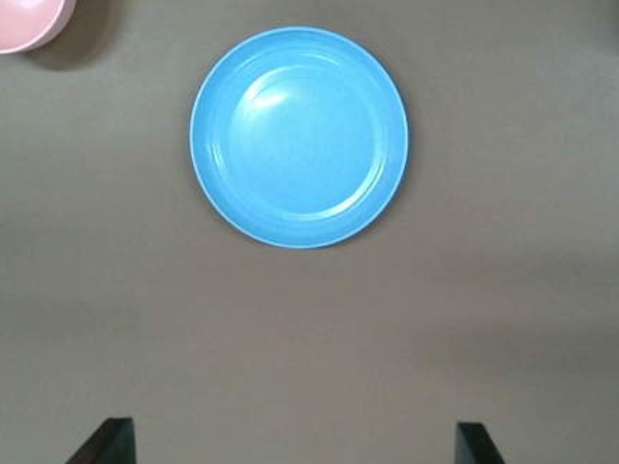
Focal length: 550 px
Prompt: How do I reposition the tool tip sideways and up or down so it's aimed at the blue plate at (299, 134)?
Response: Left 20 mm, up 114 mm

